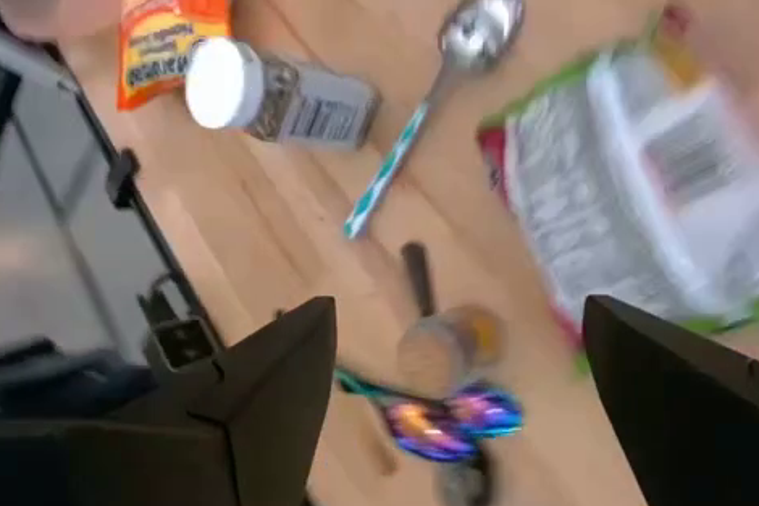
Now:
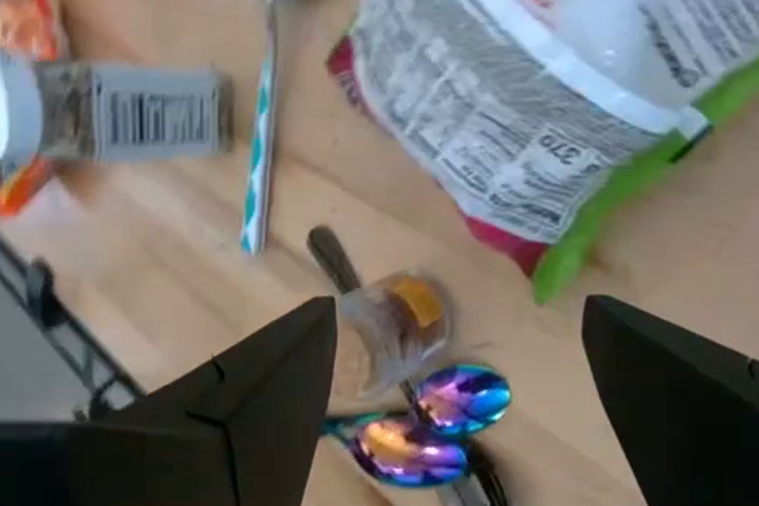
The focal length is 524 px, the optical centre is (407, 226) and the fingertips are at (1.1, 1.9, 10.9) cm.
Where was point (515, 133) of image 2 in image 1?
[618, 272]
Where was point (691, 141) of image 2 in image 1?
[733, 325]
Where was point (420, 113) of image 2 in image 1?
[553, 227]
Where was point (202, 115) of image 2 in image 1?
[353, 121]
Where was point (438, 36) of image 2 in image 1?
[589, 183]
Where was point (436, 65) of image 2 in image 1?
[577, 204]
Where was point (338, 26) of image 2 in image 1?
[494, 103]
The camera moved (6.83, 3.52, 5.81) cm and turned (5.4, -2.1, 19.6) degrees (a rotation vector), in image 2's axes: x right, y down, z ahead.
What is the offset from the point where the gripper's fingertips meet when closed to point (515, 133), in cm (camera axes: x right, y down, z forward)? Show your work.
Same point in image 1: (618, 272)
Lens distortion: small
With the camera's turn undone = (618, 272) rotated by (-5.4, 2.1, -19.6) degrees = (653, 244)
Shift in x = 653 − 515 = 138 px
Pixels from centre = 653 − 407 = 246 px
Depth = (focal length × move right − pixels from centre × move ahead) / shift = (524 × 6.83 − 246 × 5.81) / 138 = (3578.92 − 1429.26) / 138 = 2149.66 / 138 = 15.6 cm
Right of the camera = (x − centre x) × depth / focal length = (515 − 407) × 15.6 / 524 = 3.2 cm
Down from the camera = (y − centre y) × depth / focal length = (133 − 226) × 15.6 / 524 = -2.8 cm
Offset = (right, down, depth) − fingertips = (3.2, -2.8, 15.6) − (1.1, 1.9, 10.9) = (2.1, -4.7, 4.7) cm
Between the fingers? no
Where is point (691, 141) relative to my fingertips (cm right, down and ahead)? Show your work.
Same point in image 1: (733, 325)
Lens distortion: small
With the camera's turn undone = (733, 325) rotated by (-5.4, 2.1, -19.6) degrees = (788, 255)
Shift in y = 255 − 141 = 114 px
Pixels from centre = 255 − 226 = 29 px
Depth = (focal length × move down − pixels from centre × move ahead) / shift = (524 × 3.52 − 29 × 5.81) / 114 = (1844.48 − 168.49) / 114 = 1675.99 / 114 = 14.7 cm
Right of the camera = (x − centre x) × depth / focal length = (691 − 407) × 14.7 / 524 = 8.0 cm
Down from the camera = (y − centre y) × depth / focal length = (141 − 226) × 14.7 / 524 = -2.4 cm
Offset = (right, down, depth) − fingertips = (8.0, -2.4, 14.7) − (1.1, 1.9, 10.9) = (6.9, -4.3, 3.8) cm
Between the fingers? no
